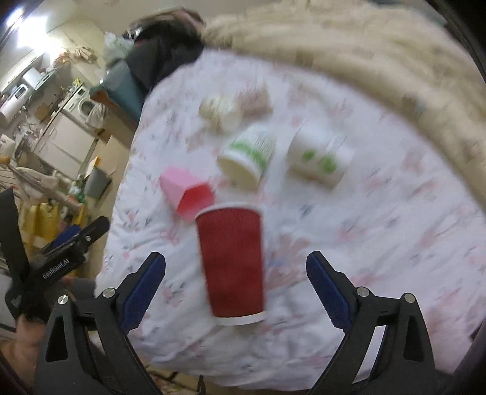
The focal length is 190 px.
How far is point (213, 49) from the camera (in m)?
0.644
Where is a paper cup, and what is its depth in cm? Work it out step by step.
Location: (228, 229)
Endpoints: (203, 267), (263, 261)
Size in pixels = sqrt((263 - 203)**2 + (267 - 261)**2) = 60 px
Real size ~ 6.5 cm
Depth = focal length * real size / size in pixels = 190 * 6.5 / 60 = 20.6 cm
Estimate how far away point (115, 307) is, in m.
0.062
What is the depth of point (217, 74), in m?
0.487
